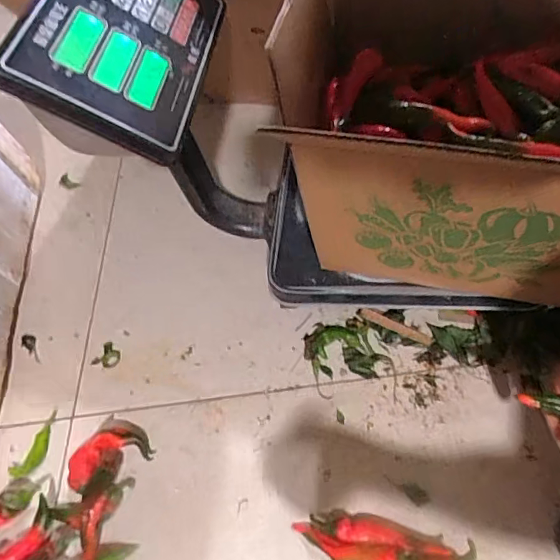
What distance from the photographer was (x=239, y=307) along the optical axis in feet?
2.17

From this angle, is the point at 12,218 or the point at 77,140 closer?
the point at 77,140

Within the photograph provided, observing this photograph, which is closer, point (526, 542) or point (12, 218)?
point (526, 542)

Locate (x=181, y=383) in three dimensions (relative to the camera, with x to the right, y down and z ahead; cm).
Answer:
(-11.9, 12.8, 62.6)

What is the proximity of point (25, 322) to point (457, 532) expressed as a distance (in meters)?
0.61

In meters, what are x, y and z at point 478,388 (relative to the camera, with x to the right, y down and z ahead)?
(0.240, 0.128, 0.555)

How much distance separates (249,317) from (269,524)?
24.4 centimetres

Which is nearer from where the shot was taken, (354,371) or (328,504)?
(328,504)

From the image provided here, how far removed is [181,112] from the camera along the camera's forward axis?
43.0cm

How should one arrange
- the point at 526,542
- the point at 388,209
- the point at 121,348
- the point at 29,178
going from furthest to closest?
the point at 29,178 → the point at 121,348 → the point at 526,542 → the point at 388,209

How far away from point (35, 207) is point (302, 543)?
0.61m

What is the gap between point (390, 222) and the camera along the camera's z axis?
44.1 cm

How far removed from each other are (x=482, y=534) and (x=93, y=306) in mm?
555

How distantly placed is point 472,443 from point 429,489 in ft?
0.23

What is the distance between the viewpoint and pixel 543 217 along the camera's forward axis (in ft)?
1.22

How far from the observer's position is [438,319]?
597 mm

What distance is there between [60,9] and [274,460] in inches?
19.27

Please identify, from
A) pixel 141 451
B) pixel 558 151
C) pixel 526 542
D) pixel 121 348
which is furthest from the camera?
pixel 121 348

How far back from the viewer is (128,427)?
60.7 centimetres

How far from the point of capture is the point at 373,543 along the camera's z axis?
49.2cm

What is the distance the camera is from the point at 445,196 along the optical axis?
38.5 centimetres

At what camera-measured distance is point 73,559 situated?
0.55 meters

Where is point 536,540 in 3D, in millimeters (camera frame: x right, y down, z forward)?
(264, 264, 479)
